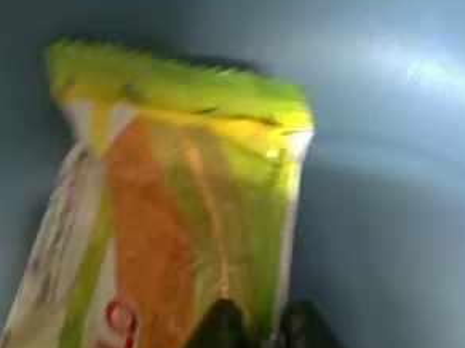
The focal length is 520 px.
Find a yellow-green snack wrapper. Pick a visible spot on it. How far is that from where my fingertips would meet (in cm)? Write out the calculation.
Where the fingertips would meet: pixel (253, 326), depth ≈ 9.5 cm
Yellow-green snack wrapper: pixel (166, 232), depth ≈ 10.1 cm
Forward = object depth - fingertip depth = 10.1 - 9.5 = 0.6 cm
Right of the fingertips ≈ -1.7 cm
Down from the fingertips ≈ -1.6 cm
Distance = √(forward² + right² + down²) = √(0.6² + (-1.7)² + (-1.6)²) = 2.4 cm
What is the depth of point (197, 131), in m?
0.104
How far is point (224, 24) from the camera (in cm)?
10.5
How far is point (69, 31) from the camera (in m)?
0.099
